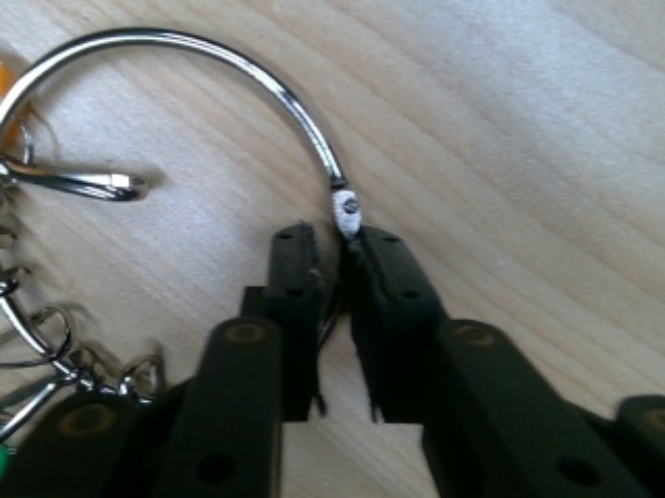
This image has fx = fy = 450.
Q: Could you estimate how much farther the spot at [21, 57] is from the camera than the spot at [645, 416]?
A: Around 3.0 cm deeper.
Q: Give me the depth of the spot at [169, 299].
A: Looks like 10.8 cm.
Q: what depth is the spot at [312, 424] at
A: About 12.2 cm.
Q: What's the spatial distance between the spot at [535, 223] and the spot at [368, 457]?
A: 7.6 cm or so.
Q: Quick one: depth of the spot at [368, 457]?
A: It's roughly 12.6 cm from the lens.
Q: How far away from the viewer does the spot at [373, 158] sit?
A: It's 10.1 cm away.
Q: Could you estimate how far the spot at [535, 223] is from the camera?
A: That's 10.8 cm.
